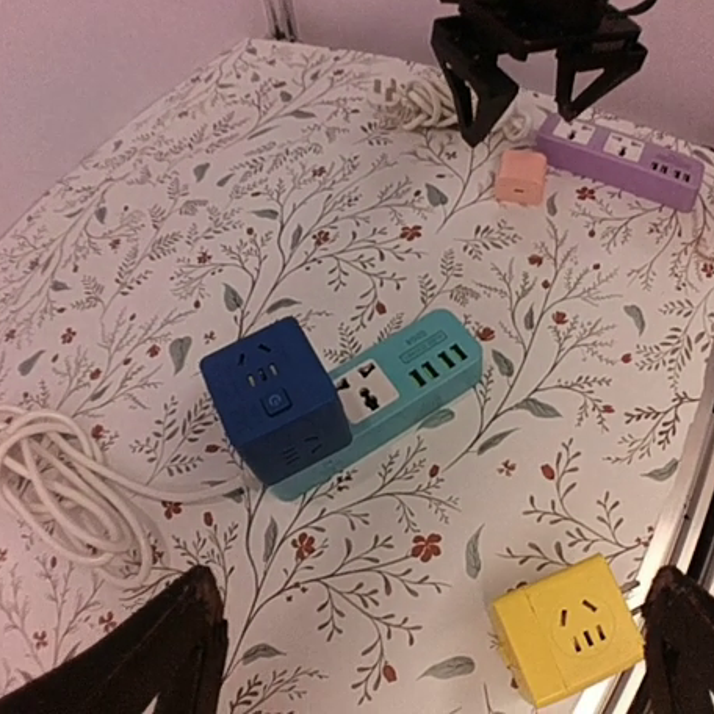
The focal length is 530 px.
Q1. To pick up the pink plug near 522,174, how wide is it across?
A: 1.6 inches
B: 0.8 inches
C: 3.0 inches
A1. A

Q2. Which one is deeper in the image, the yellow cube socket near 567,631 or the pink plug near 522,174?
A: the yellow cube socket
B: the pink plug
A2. B

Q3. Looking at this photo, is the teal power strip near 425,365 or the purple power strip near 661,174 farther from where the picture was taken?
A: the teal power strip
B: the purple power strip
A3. B

